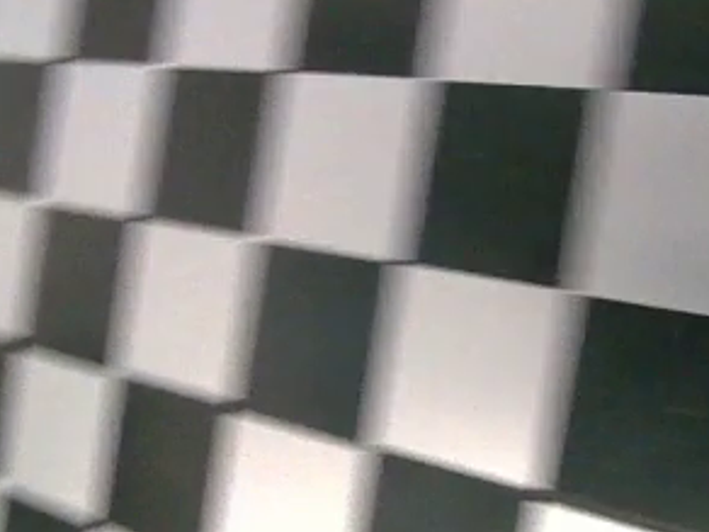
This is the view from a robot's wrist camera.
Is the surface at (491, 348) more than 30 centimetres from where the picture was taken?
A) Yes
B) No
B
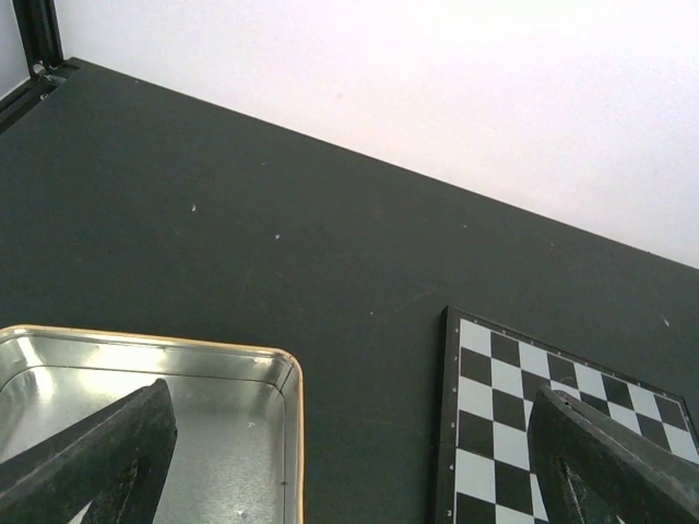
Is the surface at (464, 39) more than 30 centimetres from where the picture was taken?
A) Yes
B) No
A
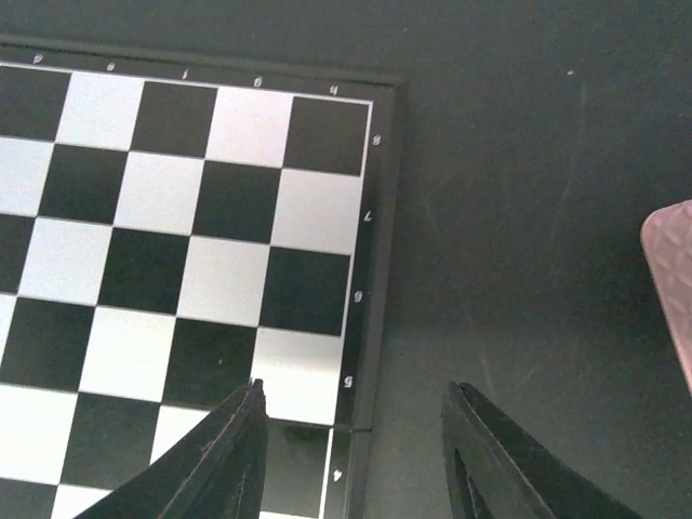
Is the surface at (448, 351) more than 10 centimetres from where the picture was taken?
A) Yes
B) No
A
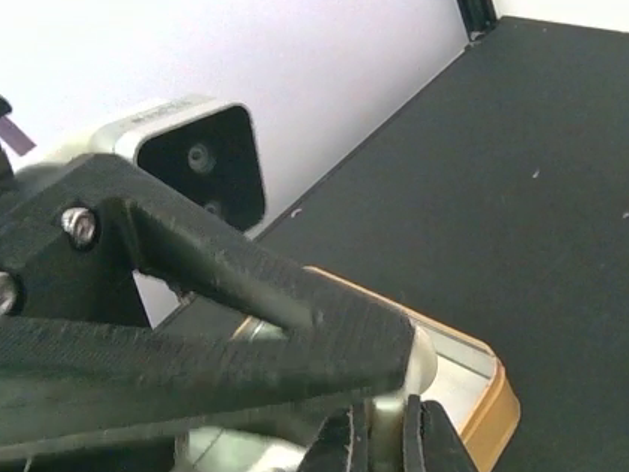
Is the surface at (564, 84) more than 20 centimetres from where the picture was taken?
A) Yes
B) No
A
